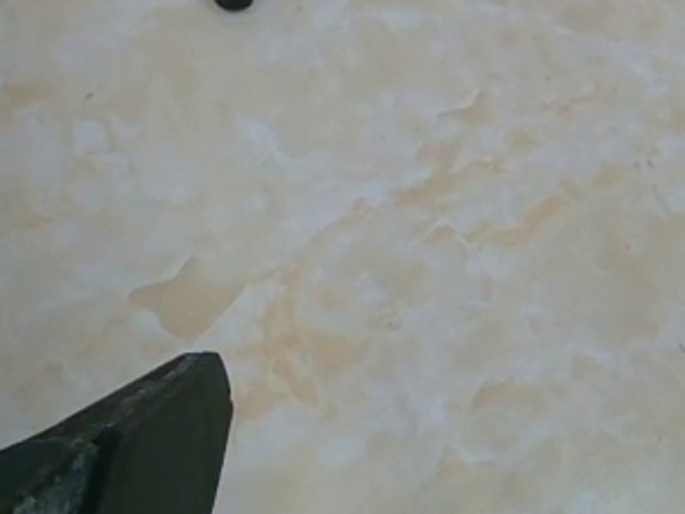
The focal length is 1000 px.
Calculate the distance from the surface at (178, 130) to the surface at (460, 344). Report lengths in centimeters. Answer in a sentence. The straight-line distance between the surface at (178, 130) and the surface at (460, 344) is 14.5 centimetres.
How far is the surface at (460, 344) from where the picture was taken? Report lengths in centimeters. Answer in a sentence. The distance from the camera to the surface at (460, 344) comes out to 39.9 centimetres.
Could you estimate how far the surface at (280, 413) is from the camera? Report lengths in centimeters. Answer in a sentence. The surface at (280, 413) lies at roughly 38.3 centimetres from the camera.
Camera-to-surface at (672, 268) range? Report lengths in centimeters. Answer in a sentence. Judging by eye, the surface at (672, 268) is 42.1 centimetres from the camera.
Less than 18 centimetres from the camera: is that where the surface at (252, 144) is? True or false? false
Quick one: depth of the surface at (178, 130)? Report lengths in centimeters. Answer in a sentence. From where the picture was taken, the surface at (178, 130) is about 42.4 centimetres away.
